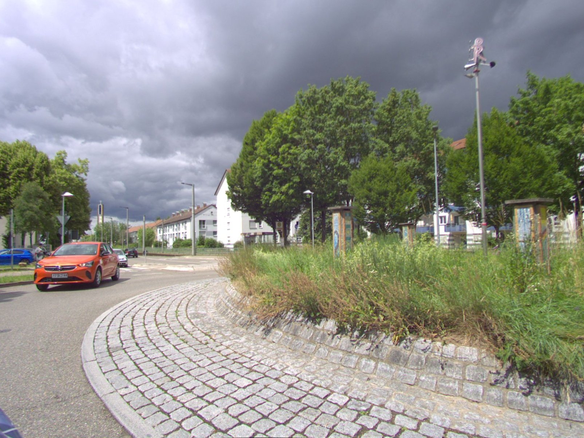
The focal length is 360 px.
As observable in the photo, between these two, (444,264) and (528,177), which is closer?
(444,264)

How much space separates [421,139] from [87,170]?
5508 centimetres

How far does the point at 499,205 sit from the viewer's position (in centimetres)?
2027

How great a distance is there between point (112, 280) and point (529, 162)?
2136 cm

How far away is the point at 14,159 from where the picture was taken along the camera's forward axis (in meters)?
39.0

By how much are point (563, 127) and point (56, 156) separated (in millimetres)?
64234

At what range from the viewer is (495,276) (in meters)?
4.71

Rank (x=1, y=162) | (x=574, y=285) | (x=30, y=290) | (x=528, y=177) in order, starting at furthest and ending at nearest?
(x=1, y=162) → (x=528, y=177) → (x=30, y=290) → (x=574, y=285)

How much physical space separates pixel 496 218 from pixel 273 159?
16.5 meters

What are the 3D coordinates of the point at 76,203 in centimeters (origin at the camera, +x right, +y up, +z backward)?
(-3591, 249, -5852)

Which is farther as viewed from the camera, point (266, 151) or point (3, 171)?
point (3, 171)

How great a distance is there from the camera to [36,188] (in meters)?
37.0

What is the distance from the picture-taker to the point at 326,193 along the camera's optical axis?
32.1 meters

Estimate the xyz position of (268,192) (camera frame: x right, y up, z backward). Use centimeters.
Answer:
(-200, 219, -3076)

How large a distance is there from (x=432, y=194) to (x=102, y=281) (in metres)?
23.7

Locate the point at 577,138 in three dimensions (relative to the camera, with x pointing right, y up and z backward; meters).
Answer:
(17.84, 4.93, -24.00)

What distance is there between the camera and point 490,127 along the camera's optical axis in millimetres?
21433

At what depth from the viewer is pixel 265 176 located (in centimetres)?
3174

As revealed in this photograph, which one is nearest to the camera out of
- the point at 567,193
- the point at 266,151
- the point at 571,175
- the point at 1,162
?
the point at 567,193

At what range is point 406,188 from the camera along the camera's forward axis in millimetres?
24401

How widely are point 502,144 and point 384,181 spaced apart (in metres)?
6.42

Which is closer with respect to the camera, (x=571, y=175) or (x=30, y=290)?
(x=30, y=290)

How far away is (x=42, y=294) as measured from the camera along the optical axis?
8.68 m
